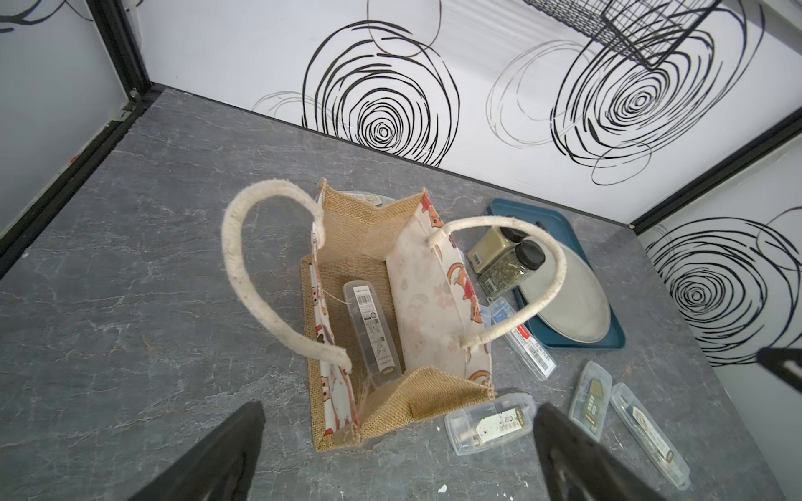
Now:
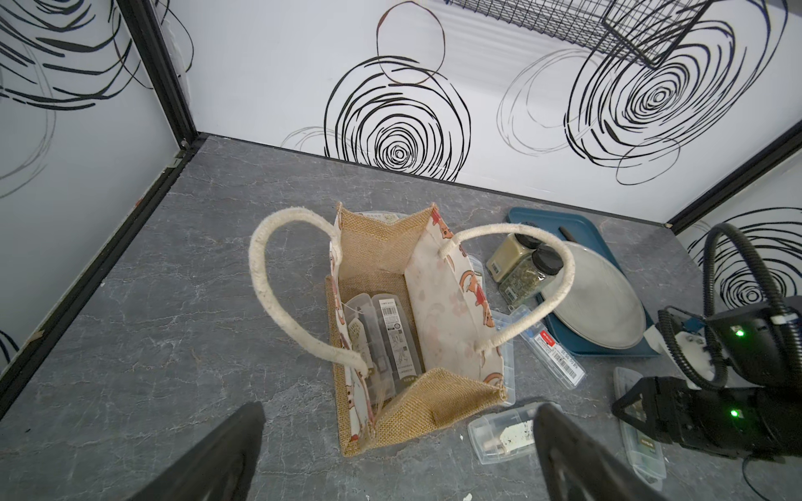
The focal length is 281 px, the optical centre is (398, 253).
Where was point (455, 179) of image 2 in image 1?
[439, 165]
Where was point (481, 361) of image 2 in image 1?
[466, 357]
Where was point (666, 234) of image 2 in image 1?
[629, 235]
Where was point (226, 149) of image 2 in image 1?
[186, 106]
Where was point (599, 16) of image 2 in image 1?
[598, 10]
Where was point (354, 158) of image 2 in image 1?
[334, 131]
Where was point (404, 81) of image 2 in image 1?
[394, 52]
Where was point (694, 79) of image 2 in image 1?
[673, 87]
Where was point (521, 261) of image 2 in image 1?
[503, 253]
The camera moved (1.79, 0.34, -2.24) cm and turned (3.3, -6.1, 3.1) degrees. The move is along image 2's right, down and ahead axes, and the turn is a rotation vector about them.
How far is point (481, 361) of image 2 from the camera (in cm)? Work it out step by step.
Match in image 1: (466, 357)
Lens distortion: small
With the camera's turn undone = (466, 357) rotated by (-3.3, 6.1, -3.1) degrees = (507, 375)
Parallax in x = 507 - 481 = 26 px
Pixels from centre = 507 - 398 = 109 px
Depth = (focal length * move right - pixels from centre * move ahead) / parallax = (281 * 1.79 - 109 * (-2.24)) / 26 = (502.99 - (-244.16)) / 26 = 747.15 / 26 = 28.7 cm
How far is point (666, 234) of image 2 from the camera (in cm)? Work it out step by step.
Match in image 1: (629, 235)
Lens distortion: small
With the camera's turn undone = (629, 235) rotated by (-3.3, 6.1, -3.1) degrees = (682, 236)
Parallax in x = 682 - 666 = 16 px
Pixels from centre = 682 - 398 = 284 px
Depth = (focal length * move right - pixels from centre * move ahead) / parallax = (281 * 1.79 - 284 * (-2.24)) / 16 = (502.99 - (-636.16)) / 16 = 1139.15 / 16 = 71.2 cm
